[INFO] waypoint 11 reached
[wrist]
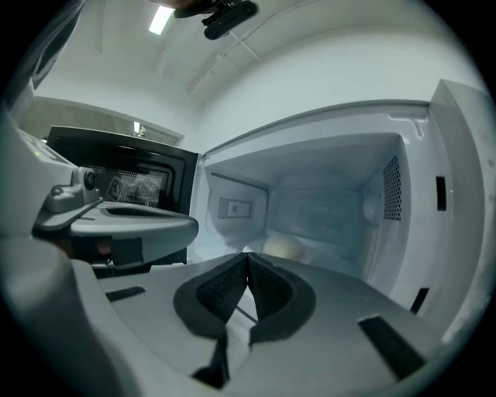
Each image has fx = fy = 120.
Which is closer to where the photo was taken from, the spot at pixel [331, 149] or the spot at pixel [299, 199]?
the spot at pixel [331, 149]
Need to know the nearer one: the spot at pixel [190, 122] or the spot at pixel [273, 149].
the spot at pixel [273, 149]
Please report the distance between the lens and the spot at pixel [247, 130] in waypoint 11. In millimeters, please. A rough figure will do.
~140mm
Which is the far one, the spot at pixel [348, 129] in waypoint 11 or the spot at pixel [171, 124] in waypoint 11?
the spot at pixel [171, 124] in waypoint 11
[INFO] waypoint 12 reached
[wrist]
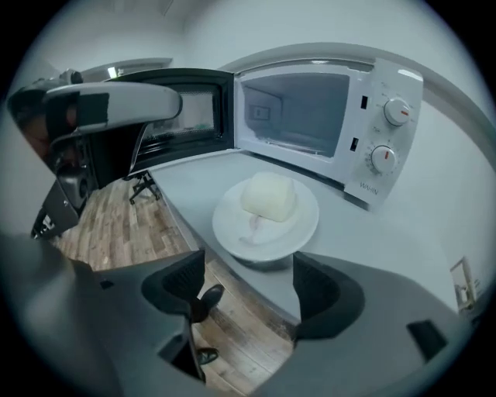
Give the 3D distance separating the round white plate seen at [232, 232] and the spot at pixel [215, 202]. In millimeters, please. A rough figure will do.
~80mm
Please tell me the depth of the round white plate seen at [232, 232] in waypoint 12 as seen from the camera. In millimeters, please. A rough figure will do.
~116mm
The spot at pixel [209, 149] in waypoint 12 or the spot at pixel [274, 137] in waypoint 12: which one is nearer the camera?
the spot at pixel [209, 149] in waypoint 12
